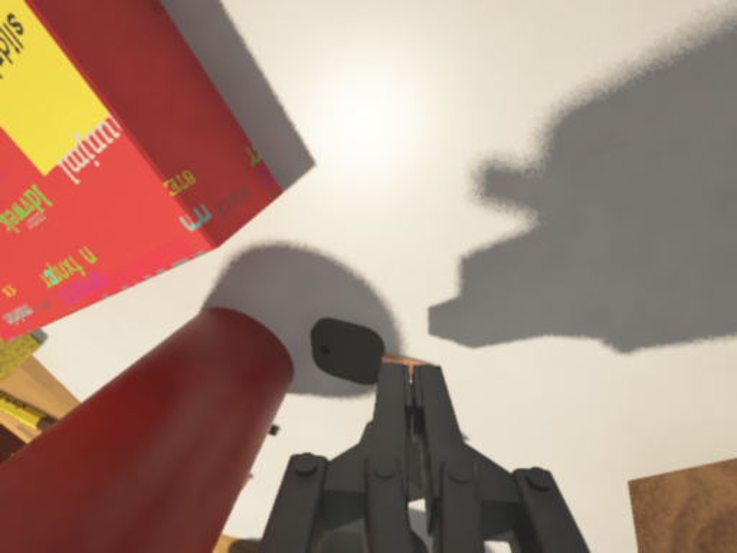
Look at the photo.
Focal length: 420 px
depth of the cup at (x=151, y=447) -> Approx. 4.3 in
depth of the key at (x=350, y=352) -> Approx. 5.6 in
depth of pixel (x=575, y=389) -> Approx. 4.9 in
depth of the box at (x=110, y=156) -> Approx. 3.5 in
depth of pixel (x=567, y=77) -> Approx. 3.2 in
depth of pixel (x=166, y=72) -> Approx. 3.7 in
